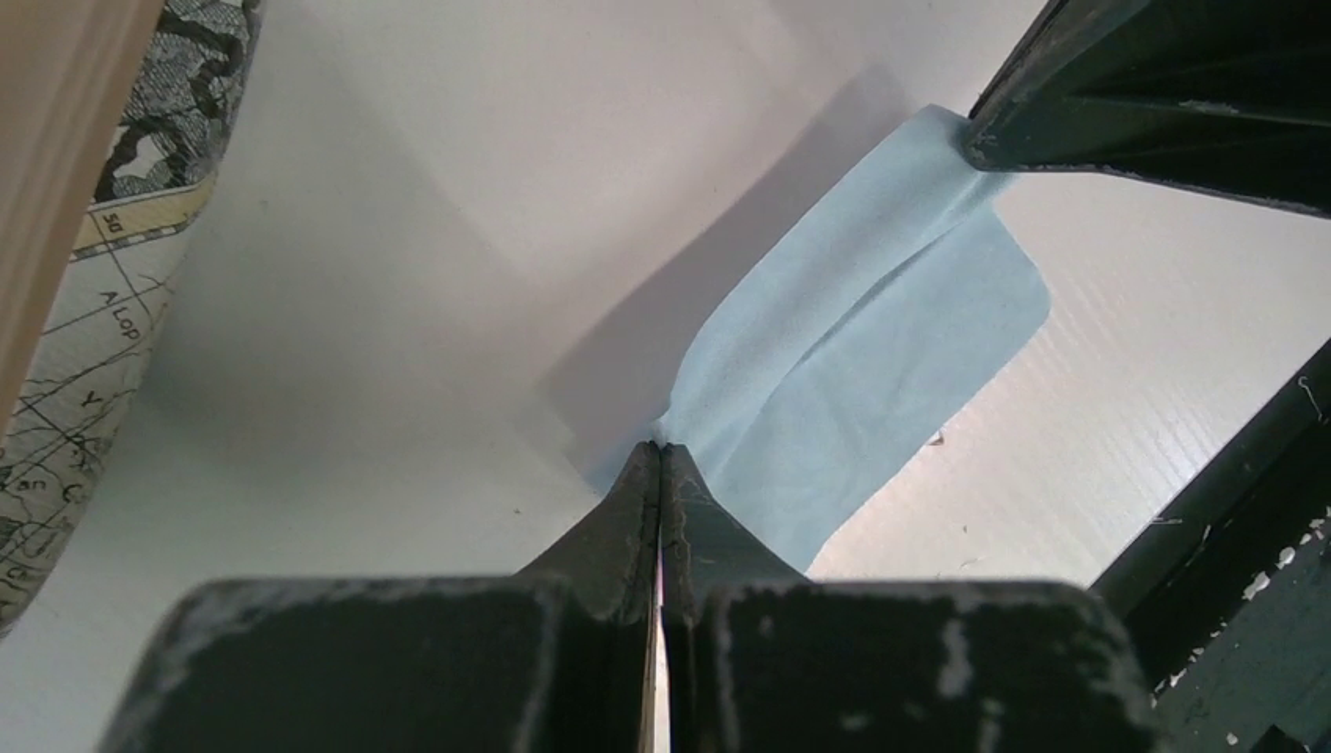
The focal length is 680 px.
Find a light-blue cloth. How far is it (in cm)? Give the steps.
Pixel: (884, 309)
Opposite edges: (775, 246), (949, 416)
Size in the image = √((949 − 775)² + (416 − 246)²) = 243 px
Physical size ≈ 7.0 cm
Depth = focal length × physical size / size in the image = 680 × 7.0 / 243 = 19.6 cm
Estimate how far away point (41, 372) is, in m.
0.11
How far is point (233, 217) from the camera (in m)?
0.16
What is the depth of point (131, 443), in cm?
15.6
